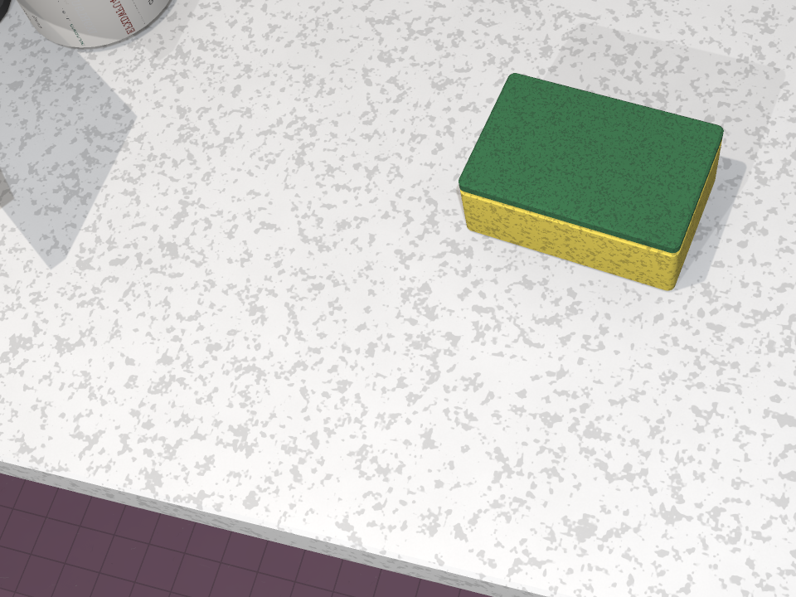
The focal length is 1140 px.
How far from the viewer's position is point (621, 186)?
1.563ft

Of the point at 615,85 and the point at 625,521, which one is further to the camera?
the point at 615,85

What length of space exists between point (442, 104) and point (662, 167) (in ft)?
0.418

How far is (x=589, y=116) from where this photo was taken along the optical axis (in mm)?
495

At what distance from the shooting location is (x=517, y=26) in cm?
57.5

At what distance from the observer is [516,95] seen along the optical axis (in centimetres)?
50.6

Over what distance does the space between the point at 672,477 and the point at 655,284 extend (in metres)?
0.085

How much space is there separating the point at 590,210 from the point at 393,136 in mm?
123

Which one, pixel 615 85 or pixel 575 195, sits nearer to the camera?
pixel 575 195

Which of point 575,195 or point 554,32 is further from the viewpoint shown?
point 554,32

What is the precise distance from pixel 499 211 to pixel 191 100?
186 millimetres

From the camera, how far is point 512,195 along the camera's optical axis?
48.2 centimetres

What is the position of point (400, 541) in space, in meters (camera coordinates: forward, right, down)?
(0.463, 0.001, 0.099)

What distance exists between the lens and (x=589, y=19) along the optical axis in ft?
1.870

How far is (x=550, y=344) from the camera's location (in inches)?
19.40

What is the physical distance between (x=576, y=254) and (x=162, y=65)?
24.7cm

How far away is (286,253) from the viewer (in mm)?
534

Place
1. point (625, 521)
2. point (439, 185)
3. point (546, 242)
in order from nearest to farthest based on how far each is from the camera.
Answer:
point (625, 521) → point (546, 242) → point (439, 185)

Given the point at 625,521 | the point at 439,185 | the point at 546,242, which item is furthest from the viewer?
the point at 439,185

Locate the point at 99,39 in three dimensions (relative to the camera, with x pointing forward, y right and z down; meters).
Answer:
(0.599, -0.157, -0.136)

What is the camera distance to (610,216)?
47.1 centimetres

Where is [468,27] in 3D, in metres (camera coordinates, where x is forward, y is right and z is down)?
(0.579, 0.036, -0.137)

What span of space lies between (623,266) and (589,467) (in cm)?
8.9
